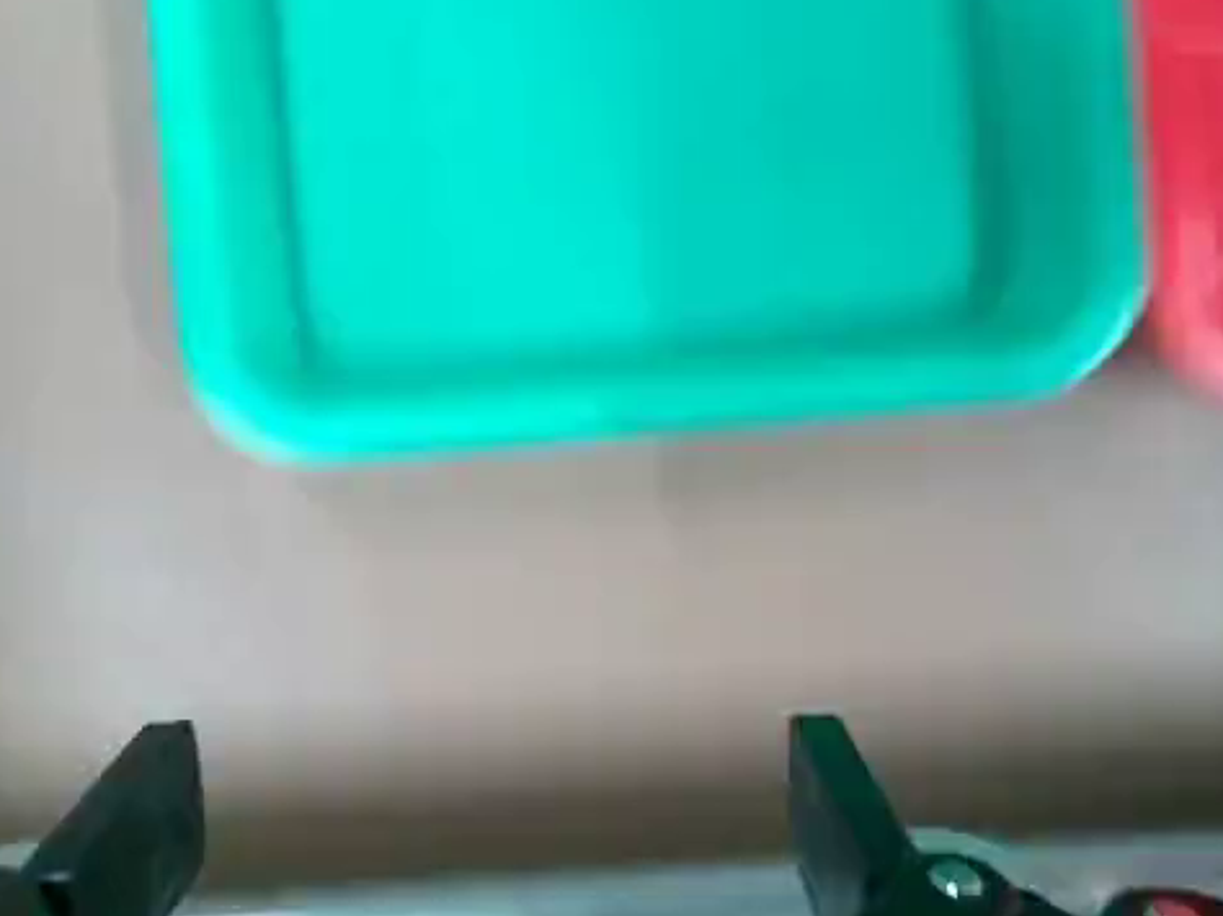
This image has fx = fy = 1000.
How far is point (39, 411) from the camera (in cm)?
31.0
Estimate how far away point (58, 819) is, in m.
0.312
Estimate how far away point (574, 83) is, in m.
0.302
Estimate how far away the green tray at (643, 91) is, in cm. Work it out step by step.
Physical span ≈ 26.3 cm
Edge pixels: (161, 110), (1121, 38)
Span in pixels = √((1121 − 161)² + (110 − 38)²) = 963 px
Distance = focal length × physical span ÷ span in pixels = 1000 × 26.3 ÷ 963 = 27.3 cm
